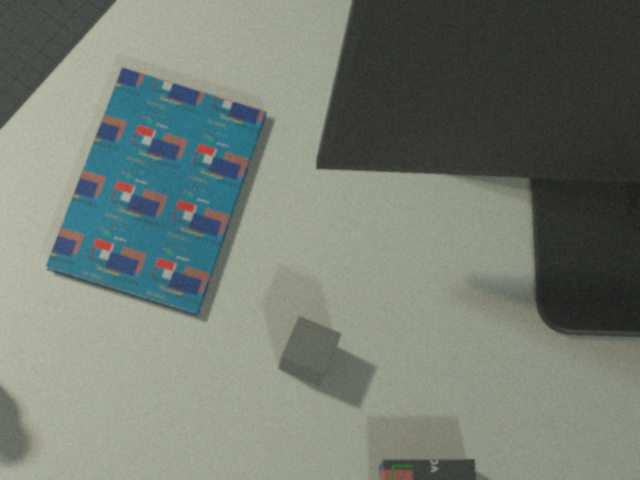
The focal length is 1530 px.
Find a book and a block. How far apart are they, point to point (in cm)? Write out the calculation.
Book: at (157, 192), depth ≈ 123.3 cm
Block: at (309, 351), depth ≈ 117.3 cm
Difference in the image plane ≈ 17.5 cm
Depth difference = 123.3 − 117.3 = 6.0 cm
Distance = √(difference in the image plane² + depth difference²) = √(17.5² + 6.0²) = 18.5 cm
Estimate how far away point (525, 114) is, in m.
1.029
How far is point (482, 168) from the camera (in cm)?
111.7
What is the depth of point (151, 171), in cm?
123.9
